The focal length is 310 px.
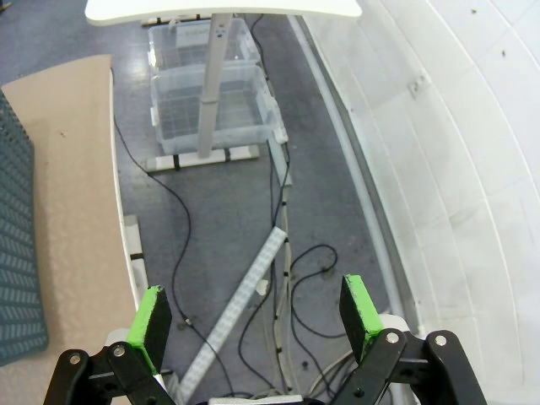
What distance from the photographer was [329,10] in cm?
54.3

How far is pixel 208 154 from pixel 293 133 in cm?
44.4

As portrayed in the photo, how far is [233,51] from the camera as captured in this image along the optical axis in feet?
5.10

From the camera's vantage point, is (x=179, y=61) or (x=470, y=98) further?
(x=179, y=61)

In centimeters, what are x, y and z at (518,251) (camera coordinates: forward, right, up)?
(73.7, 78.4, -12.9)

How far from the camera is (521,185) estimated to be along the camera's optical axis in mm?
699

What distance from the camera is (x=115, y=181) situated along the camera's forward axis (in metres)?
0.34

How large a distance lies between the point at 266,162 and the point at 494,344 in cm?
124.2

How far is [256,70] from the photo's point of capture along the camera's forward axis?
1.40m

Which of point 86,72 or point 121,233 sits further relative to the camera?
point 86,72

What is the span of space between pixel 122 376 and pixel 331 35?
1780mm

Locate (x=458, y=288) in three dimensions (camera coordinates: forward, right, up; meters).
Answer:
(1.019, 0.737, -0.305)

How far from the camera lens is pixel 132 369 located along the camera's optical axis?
3.10 inches

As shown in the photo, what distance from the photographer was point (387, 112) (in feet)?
4.06

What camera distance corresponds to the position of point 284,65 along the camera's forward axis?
1.62m

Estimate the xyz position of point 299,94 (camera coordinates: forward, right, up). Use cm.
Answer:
(156.6, 15.5, 62.4)

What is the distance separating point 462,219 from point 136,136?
139.9 centimetres

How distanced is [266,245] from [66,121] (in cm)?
97.5

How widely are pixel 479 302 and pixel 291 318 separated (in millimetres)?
751

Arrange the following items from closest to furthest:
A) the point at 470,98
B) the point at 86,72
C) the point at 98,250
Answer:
the point at 98,250 < the point at 86,72 < the point at 470,98

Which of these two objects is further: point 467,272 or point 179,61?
point 179,61

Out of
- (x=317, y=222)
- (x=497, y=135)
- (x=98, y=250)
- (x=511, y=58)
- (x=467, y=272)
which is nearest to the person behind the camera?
(x=98, y=250)

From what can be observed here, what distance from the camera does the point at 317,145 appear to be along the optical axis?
1.49 metres
